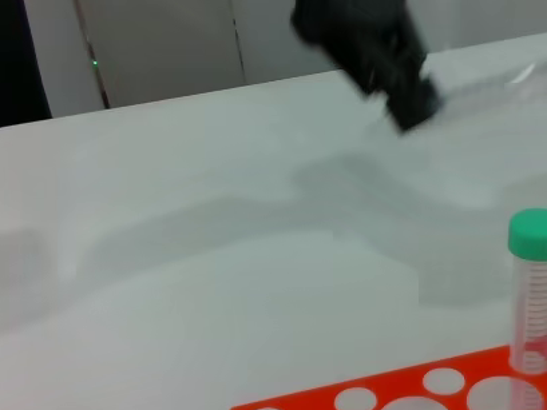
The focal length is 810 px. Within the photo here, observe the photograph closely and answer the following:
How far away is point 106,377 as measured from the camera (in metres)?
0.454

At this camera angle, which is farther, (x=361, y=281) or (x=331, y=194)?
(x=331, y=194)

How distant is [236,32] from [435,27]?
2.110 feet

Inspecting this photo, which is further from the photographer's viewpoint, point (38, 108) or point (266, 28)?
point (266, 28)

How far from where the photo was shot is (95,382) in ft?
1.483

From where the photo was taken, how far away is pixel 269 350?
456 mm

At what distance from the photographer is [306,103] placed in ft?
2.445

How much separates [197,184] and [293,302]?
0.176 metres

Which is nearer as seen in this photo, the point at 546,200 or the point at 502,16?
the point at 546,200

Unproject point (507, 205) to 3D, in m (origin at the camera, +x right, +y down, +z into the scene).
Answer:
(0.163, 0.000, 0.555)

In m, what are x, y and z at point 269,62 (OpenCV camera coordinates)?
(-0.009, -0.381, 2.184)

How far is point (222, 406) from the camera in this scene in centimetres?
42.3

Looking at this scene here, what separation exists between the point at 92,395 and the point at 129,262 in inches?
4.92

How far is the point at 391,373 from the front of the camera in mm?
350

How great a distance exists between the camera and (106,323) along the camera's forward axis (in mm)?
496

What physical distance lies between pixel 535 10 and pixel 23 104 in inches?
33.43

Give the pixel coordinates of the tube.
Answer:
[514, 78]

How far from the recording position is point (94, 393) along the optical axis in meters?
0.445
